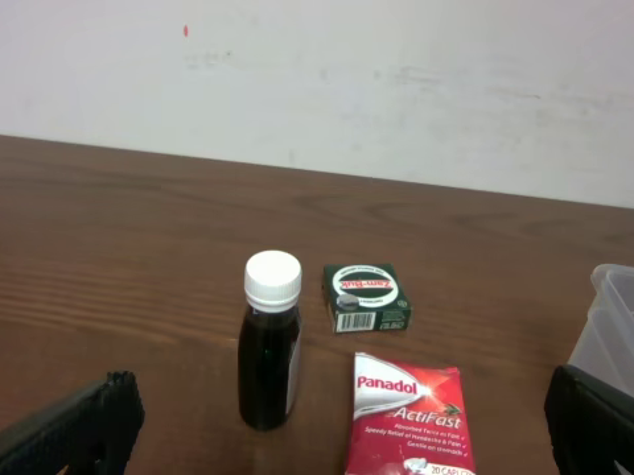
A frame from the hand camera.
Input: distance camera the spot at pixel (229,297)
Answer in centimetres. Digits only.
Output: 37.3
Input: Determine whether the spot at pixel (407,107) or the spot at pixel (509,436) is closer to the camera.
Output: spot at pixel (509,436)
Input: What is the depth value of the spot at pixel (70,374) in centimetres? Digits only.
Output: 29.3
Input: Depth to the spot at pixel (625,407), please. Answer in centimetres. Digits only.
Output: 7.0
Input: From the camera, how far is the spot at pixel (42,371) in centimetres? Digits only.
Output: 29.3
